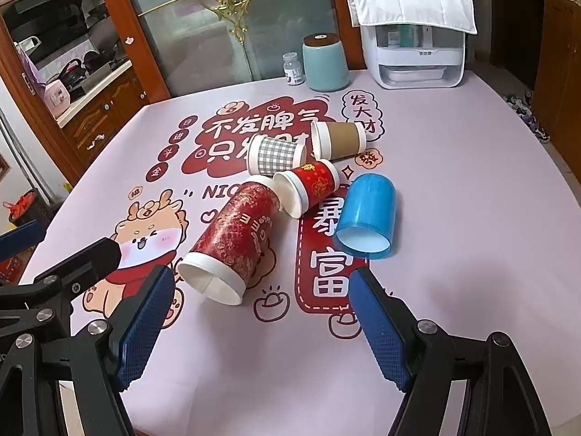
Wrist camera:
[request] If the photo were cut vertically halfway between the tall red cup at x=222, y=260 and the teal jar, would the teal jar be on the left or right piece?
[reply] right
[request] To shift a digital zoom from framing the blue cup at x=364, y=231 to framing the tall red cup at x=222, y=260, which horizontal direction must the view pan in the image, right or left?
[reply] left
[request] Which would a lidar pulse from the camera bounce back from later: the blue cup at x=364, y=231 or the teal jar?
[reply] the teal jar
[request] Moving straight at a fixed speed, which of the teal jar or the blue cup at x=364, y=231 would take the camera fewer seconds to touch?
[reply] the blue cup
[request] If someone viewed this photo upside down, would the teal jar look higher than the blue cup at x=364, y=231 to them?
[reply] no
